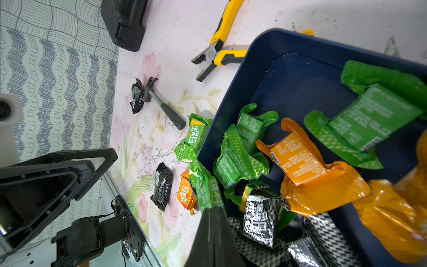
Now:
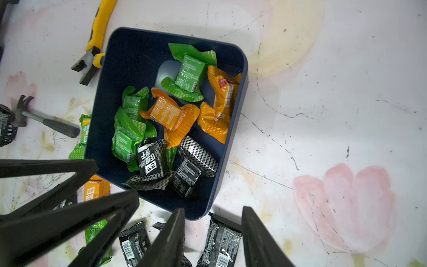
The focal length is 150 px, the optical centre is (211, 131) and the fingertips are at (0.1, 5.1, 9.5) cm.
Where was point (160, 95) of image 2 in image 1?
[295, 131]
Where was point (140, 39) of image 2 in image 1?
[295, 43]
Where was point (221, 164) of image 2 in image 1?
out of view
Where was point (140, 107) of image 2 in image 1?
[258, 135]
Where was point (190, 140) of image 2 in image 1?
[329, 223]
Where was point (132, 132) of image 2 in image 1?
[241, 163]
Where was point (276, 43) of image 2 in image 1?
out of view
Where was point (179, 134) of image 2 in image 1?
[309, 200]
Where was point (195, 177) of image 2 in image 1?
out of view
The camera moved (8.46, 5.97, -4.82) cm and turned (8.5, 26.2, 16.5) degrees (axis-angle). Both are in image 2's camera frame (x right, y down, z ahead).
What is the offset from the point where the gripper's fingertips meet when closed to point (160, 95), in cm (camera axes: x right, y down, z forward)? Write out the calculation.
Match in image 1: (295, 131)
Lens distortion: small
Without the rotation = (295, 131) rotated by (-8.5, -26.2, -16.5) degrees = (220, 140)
Disparity in x = 220 - 160 = 60 px
Pixels from centre = 220 - 211 = 9 px
Depth = (focal length × move right - pixels from centre × move ahead) / disparity = (150 × 8.46 - 9 × (-4.82)) / 60 = (1269 - (-43.38)) / 60 = 1312.38 / 60 = 21.9 cm
Right of the camera ≈ -7.3 cm
Down from the camera ≈ -4.9 cm
Offset = (right, down, depth) - fingertips = (-7.3, -4.9, 21.9) - (0.1, 5.1, 9.5) = (-7.4, -10.0, 12.4) cm
Would the fingertips close on that exact spot? no
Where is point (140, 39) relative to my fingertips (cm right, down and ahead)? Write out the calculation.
Match in image 1: (295, 43)
Lens distortion: small
Without the rotation = (295, 43) rotated by (-8.5, -26.2, -16.5) degrees = (197, 70)
Disparity in x = 197 - 140 = 57 px
Pixels from centre = 197 - 211 = -14 px
Depth = (focal length × move right - pixels from centre × move ahead) / disparity = (150 × 8.46 - (-14) × (-4.82)) / 57 = (1269 - 67.48) / 57 = 1201.52 / 57 = 21.1 cm
Right of the camera ≈ -9.9 cm
Down from the camera ≈ -12.0 cm
Offset = (right, down, depth) - fingertips = (-9.9, -12.0, 21.1) - (0.1, 5.1, 9.5) = (-10.0, -17.1, 11.6) cm
Would the fingertips close on that exact spot? no
